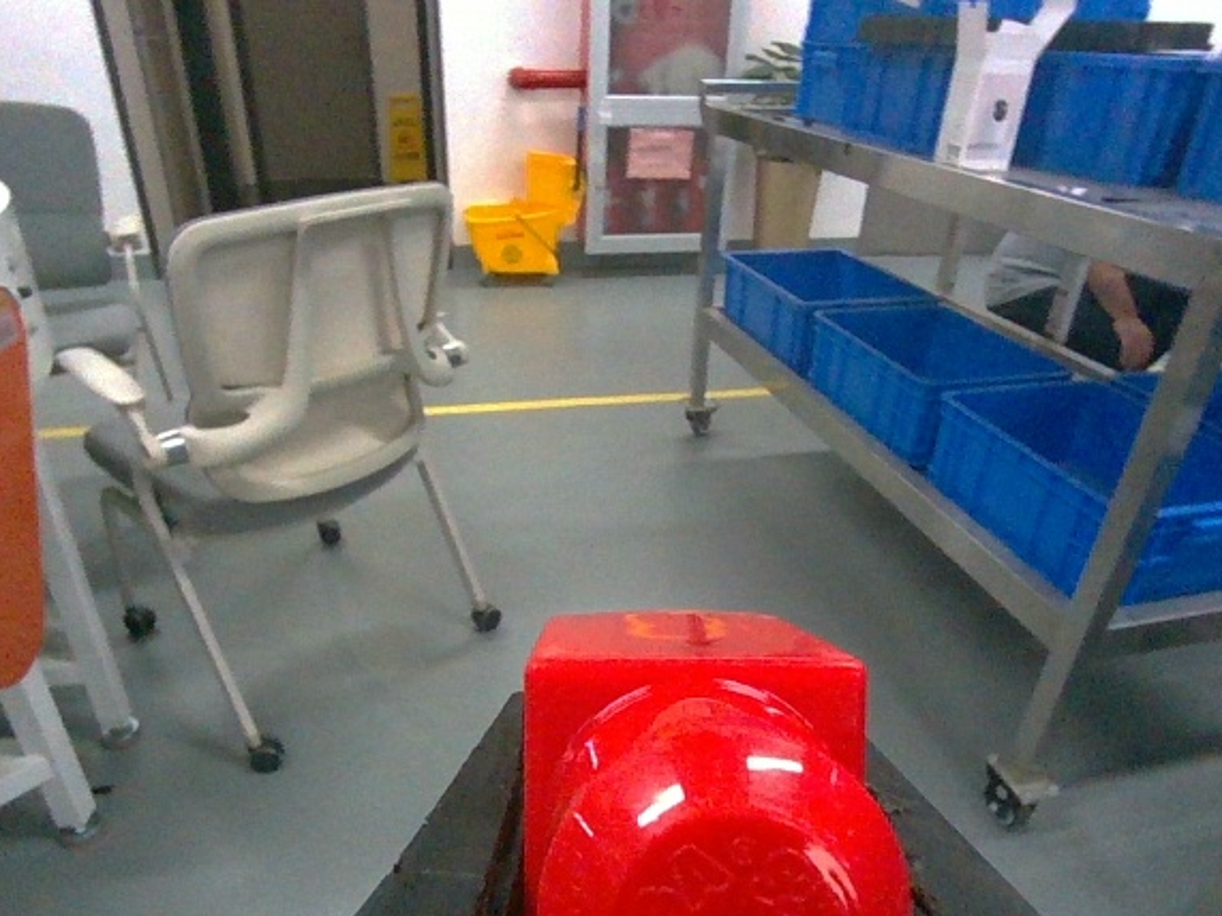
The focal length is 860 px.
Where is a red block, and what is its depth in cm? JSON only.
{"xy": [703, 801], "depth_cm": 6.1}
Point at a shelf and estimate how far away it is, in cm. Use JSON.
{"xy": [959, 206], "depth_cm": 132.5}
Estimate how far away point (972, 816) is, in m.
1.376
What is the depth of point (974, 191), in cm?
129.0
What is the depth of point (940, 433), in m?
1.474
